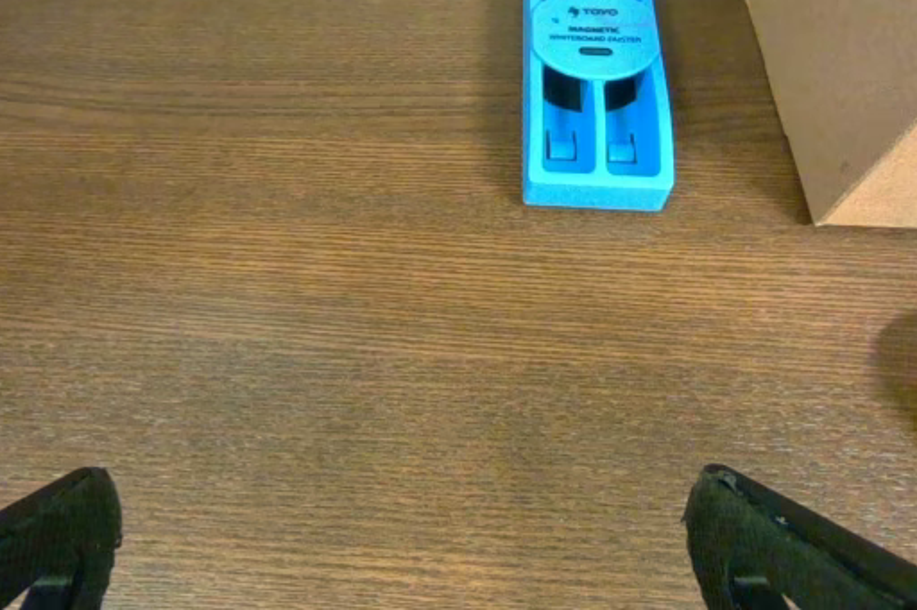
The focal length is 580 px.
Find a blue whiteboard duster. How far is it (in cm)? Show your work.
Location: (597, 102)
Edge pixels: (525, 88), (667, 88)
Size in the image = 667 - 525 = 142 px
Real size: about 5.5 cm
Depth = focal length * real size / size in the image = 580 * 5.5 / 142 = 22.5 cm
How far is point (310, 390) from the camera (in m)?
0.198
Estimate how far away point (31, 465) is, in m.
0.190
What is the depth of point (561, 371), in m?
0.196
